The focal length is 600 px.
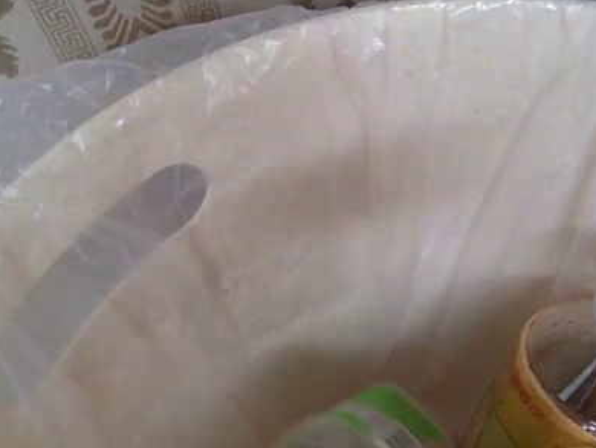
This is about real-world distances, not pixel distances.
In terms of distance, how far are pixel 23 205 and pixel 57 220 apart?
0.012 m

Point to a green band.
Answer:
(408, 413)

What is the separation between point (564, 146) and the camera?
0.640 feet

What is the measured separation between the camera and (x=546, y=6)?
0.165 m

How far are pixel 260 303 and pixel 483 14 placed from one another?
0.458 ft

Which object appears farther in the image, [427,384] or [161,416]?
[427,384]

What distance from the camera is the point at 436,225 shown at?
244 millimetres

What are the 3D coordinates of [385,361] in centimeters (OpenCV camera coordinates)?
(4.8, 7.5, 32.2)

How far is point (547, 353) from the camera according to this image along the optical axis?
210mm

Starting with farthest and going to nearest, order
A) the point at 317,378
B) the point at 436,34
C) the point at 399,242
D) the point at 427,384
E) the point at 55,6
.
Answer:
the point at 427,384 > the point at 317,378 > the point at 399,242 > the point at 55,6 > the point at 436,34

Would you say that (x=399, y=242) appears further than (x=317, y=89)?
Yes

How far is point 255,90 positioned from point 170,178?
0.037 metres

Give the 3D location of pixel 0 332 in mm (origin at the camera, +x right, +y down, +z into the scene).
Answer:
(-77, 28, 154)

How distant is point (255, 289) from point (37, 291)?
0.096 m

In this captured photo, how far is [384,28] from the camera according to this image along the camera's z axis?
0.176m

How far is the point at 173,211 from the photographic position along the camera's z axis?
19.3cm

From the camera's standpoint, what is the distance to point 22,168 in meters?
0.146

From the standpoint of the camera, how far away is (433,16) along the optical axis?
17.4 cm
